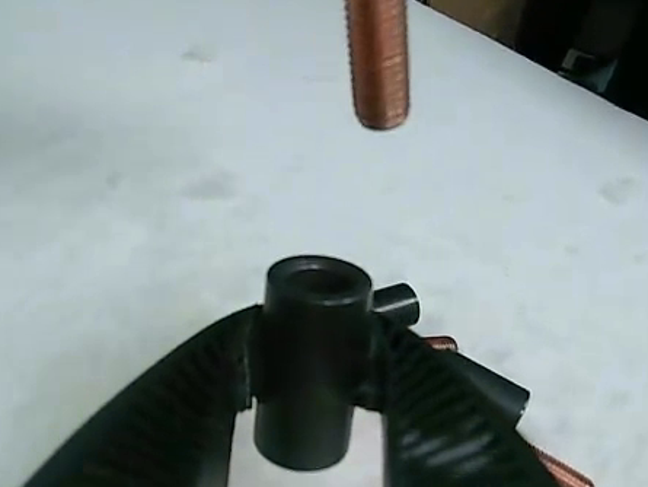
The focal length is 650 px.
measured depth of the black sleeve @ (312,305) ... 0.117 m
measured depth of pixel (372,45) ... 0.094 m
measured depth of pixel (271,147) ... 0.325 m
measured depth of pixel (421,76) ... 0.411 m
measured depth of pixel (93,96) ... 0.327 m
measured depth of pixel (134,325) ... 0.235 m
